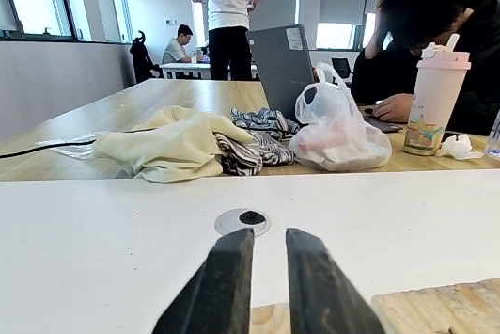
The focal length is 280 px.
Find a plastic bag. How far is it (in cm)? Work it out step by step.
Location: (337, 140)
Opposite edges: (297, 156), (358, 108)
Size in the image = sqrt((358 - 297)**2 + (156 - 108)**2) = 78 px
Actual size ~ 12.4 cm
Depth = focal length * actual size / size in the image = 280 * 12.4 / 78 = 44.5 cm
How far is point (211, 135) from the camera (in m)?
0.393
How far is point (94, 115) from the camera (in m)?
0.696
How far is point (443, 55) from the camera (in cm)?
46.1
